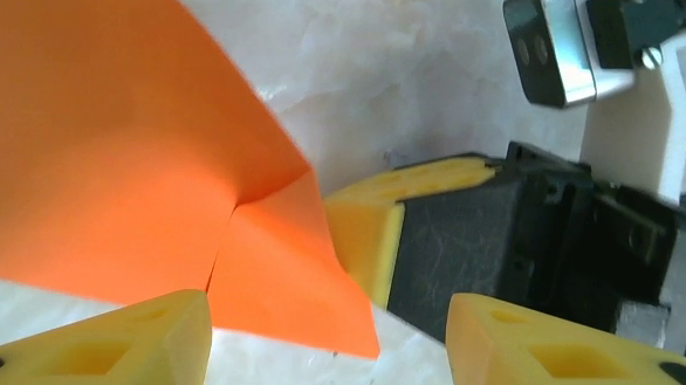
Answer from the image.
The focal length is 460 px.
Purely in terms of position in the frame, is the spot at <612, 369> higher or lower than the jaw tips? In the frame, the spot at <612, 369> appears lower than the jaw tips.
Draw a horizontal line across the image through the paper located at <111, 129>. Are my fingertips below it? Yes.
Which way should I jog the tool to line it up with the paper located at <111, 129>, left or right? Left, no doubt.
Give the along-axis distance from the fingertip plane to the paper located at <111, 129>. Roughly 5.1 centimeters ahead of the tips.
